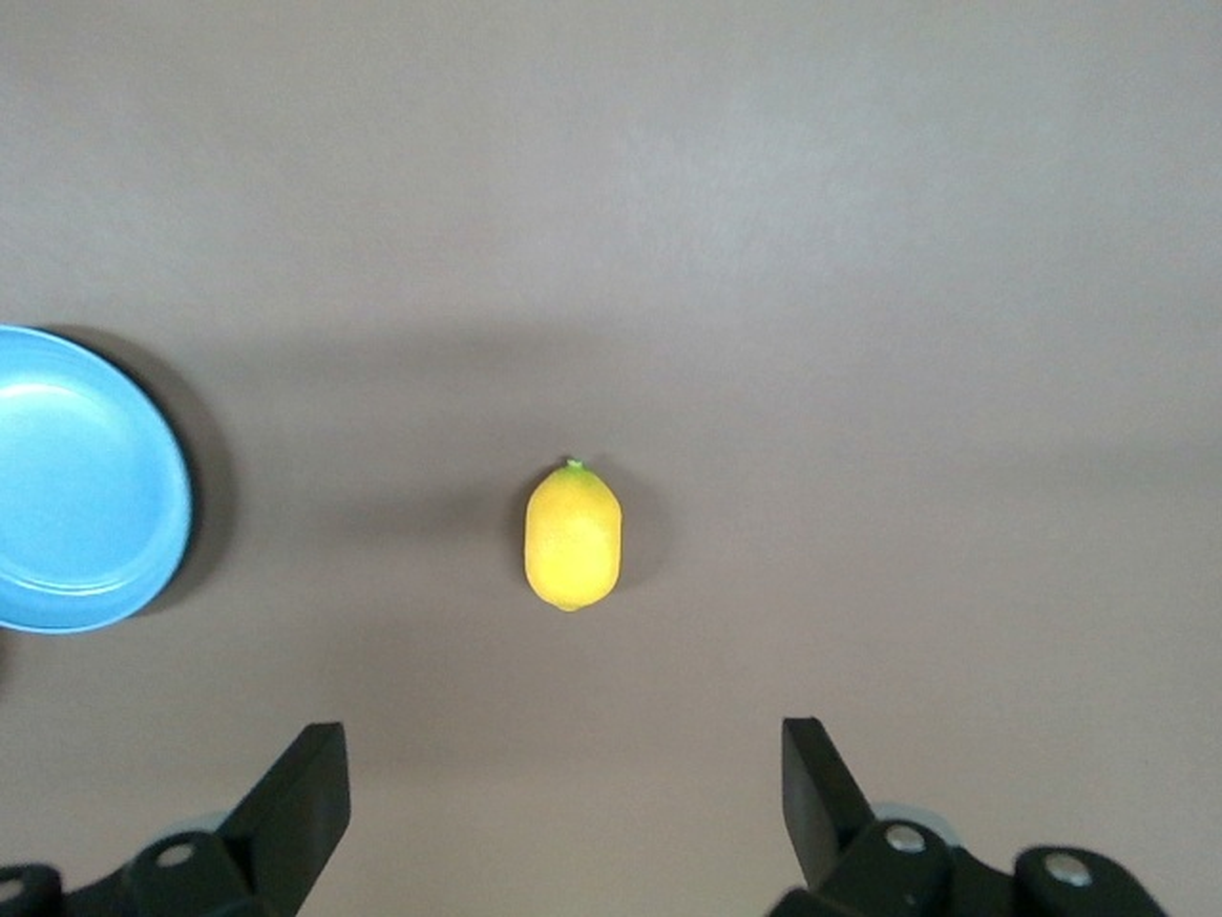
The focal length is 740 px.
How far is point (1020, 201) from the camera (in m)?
0.437
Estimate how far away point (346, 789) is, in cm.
14.9
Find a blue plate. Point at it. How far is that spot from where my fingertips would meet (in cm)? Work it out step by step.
Where the fingertips would meet: at (567, 730), depth ≈ 16.4 cm
Blue plate: at (96, 486), depth ≈ 47.7 cm
Forward = object depth − fingertip depth = 47.7 − 16.4 = 31.3 cm
Right of the fingertips ≈ -32.8 cm
Down from the fingertips ≈ -4.4 cm
Straight-line distance = √(forward² + right² + down²) = √(31.3² + (-32.8)² + (-4.4)²) = 45.6 cm
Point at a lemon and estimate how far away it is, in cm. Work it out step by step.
Pixel: (575, 514)
Edge pixels: (573, 459), (573, 610)
Span in the image = 610 − 459 = 151 px
Physical span ≈ 9.2 cm
Depth = focal length × physical span / span in the image = 740 × 9.2 / 151 = 45.1 cm
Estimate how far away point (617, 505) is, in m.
0.455
